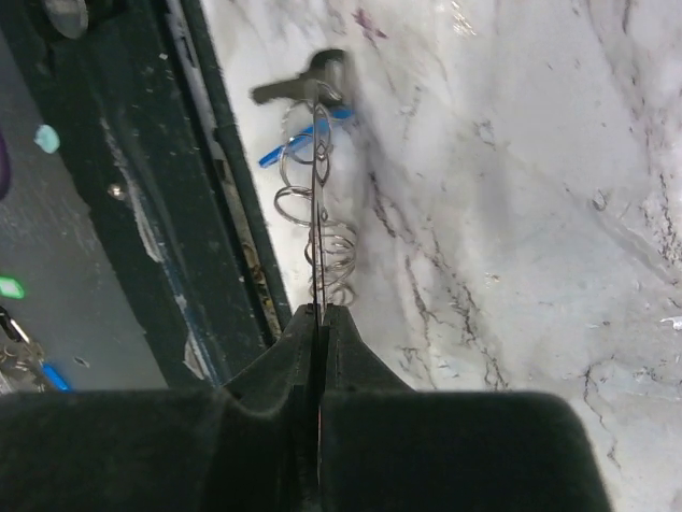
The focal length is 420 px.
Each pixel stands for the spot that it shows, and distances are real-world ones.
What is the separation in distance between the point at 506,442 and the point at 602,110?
5.30 inches

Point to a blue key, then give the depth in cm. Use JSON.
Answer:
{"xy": [310, 132], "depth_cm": 18.3}

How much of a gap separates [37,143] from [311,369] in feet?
0.980

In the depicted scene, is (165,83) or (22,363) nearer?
(165,83)

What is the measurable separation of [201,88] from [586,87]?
0.168 m

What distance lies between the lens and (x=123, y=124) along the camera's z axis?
0.238 meters

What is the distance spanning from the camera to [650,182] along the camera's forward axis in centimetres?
13.2

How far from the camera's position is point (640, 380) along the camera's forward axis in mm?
161

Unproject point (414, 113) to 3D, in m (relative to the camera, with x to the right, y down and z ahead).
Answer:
(0.028, -0.054, 0.158)

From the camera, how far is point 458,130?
0.154 m

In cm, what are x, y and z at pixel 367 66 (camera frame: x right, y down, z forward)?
(1.0, -7.2, 15.9)

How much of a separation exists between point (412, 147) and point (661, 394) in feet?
0.444

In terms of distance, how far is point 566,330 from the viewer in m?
0.167

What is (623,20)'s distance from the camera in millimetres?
119

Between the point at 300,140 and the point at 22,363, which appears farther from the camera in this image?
the point at 22,363

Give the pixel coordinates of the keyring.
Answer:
[290, 215]

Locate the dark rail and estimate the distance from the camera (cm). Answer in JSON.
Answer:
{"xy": [202, 213], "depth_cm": 24.2}

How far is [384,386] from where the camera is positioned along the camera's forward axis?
76 millimetres

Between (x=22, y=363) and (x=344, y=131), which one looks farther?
(x=22, y=363)

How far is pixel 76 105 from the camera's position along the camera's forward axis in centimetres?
24.9
